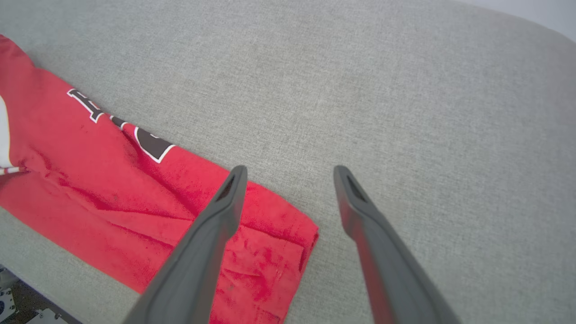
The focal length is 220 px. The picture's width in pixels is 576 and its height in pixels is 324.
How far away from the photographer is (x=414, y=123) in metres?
0.209

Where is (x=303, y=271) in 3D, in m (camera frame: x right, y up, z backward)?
(0.012, -0.080, -0.158)

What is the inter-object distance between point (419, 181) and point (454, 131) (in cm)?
6.4

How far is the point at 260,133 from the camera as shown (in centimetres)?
20.9

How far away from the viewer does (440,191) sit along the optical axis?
0.186m

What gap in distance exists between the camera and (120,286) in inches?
7.30

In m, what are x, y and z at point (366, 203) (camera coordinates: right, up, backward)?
(0.030, -0.016, -0.083)

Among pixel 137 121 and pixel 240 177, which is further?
pixel 137 121

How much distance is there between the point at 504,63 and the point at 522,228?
185 mm

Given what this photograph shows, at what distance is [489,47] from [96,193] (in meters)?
0.440

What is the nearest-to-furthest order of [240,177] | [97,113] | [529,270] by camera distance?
[240,177]
[529,270]
[97,113]

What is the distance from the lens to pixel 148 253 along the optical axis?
179mm

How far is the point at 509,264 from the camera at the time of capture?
0.167 m

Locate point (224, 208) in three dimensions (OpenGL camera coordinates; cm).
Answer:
(-2.3, -1.8, -8.2)

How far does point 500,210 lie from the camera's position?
0.180 meters

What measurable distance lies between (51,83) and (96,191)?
6.13 inches

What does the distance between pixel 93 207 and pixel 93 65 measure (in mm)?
183

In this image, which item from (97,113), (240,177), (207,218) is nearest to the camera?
(207,218)

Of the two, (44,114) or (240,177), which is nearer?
(240,177)

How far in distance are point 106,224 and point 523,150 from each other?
382 millimetres

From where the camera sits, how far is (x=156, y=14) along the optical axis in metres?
0.284

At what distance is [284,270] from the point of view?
155 mm
